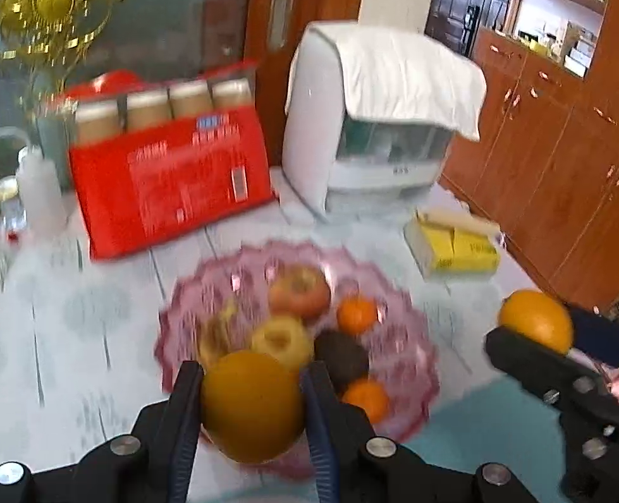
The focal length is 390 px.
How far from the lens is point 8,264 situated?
418 millimetres

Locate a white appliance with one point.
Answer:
(368, 125)

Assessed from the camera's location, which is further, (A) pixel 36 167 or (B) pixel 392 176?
(B) pixel 392 176

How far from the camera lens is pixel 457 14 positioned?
238.8 centimetres

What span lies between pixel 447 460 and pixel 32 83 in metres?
0.750

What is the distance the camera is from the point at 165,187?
0.462 metres

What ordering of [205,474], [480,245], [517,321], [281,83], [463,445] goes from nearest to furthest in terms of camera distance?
1. [517,321]
2. [205,474]
3. [463,445]
4. [480,245]
5. [281,83]

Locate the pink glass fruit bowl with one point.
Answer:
[406,383]

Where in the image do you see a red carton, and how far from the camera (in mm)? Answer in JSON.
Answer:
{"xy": [172, 182], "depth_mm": 467}

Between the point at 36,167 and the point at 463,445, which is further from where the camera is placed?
the point at 36,167

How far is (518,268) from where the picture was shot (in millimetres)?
644

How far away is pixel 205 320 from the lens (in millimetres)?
386

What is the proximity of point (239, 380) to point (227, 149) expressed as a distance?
0.458 metres

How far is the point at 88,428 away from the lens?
300mm

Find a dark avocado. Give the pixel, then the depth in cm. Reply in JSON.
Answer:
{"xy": [341, 353], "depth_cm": 37.0}

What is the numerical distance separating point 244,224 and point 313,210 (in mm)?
121

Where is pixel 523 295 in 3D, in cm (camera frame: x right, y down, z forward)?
(8.9, 1.6, 14.2)

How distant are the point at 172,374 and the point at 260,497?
0.139 meters

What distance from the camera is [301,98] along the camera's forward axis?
0.545m

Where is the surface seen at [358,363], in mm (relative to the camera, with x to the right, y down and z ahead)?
(50, 107, 367)

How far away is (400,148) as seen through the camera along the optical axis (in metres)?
0.579

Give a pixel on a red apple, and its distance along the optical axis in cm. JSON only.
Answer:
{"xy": [300, 293], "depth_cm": 39.7}
